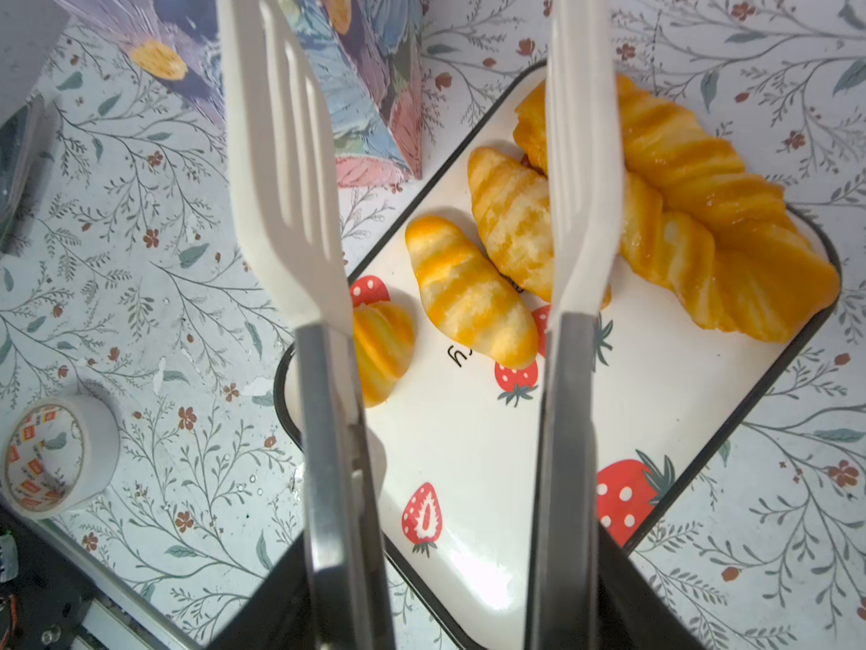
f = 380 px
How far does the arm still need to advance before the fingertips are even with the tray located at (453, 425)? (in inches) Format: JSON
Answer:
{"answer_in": 6.2}
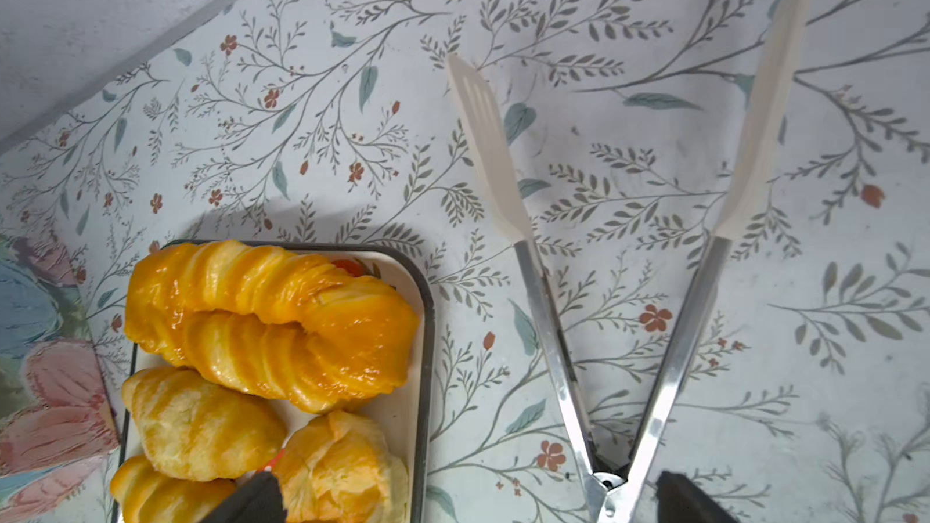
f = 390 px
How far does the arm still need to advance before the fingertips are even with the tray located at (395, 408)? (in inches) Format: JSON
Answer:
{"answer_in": 4.9}
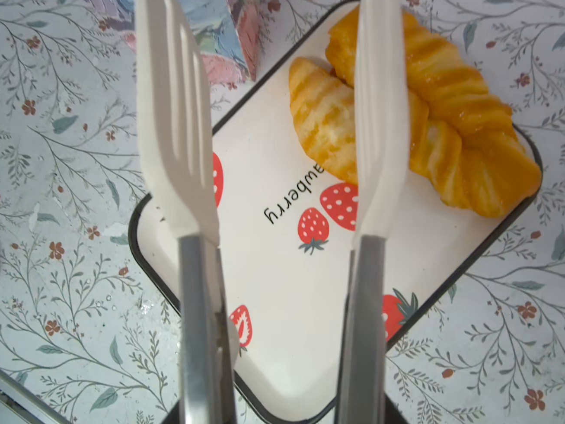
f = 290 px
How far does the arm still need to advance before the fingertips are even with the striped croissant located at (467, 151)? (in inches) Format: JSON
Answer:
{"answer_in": 7.8}
